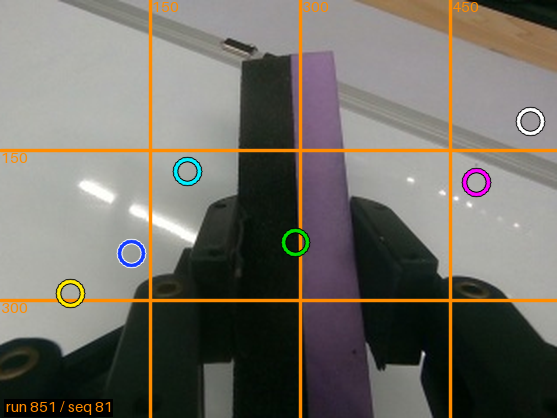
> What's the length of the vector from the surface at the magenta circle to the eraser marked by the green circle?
148 mm
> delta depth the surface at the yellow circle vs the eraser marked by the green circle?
52 mm
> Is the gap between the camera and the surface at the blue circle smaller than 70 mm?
no
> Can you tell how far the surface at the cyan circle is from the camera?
177 mm
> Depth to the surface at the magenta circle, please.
199 mm
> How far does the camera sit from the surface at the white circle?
243 mm
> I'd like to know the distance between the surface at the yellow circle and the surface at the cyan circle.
72 mm
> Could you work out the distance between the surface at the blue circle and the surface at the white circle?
247 mm
